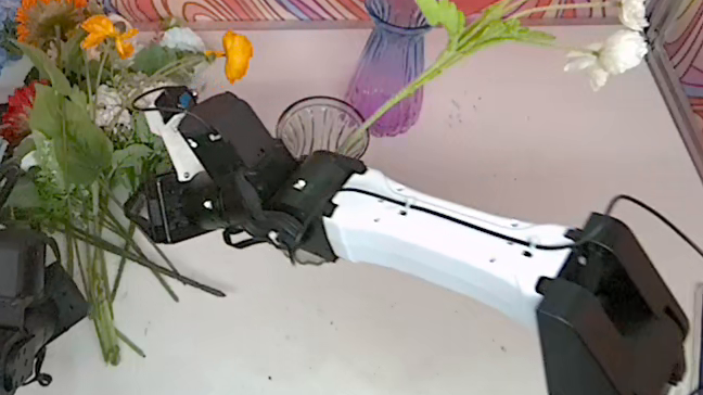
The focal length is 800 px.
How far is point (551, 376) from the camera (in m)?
0.529
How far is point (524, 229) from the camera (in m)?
0.548
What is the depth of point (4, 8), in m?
1.086
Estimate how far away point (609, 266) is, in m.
0.547
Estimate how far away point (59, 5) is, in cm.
99.6
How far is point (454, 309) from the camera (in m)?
0.938
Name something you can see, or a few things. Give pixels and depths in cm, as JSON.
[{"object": "yellow orange poppy stem", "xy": [237, 51], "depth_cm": 105.1}, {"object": "orange gerbera flower stem", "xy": [43, 12], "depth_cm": 99.4}, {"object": "purple glass vase", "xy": [393, 42], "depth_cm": 97.4}]
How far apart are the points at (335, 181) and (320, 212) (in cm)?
3.6
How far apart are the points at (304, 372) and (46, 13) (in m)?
0.530
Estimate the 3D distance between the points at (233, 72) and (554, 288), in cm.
61.1
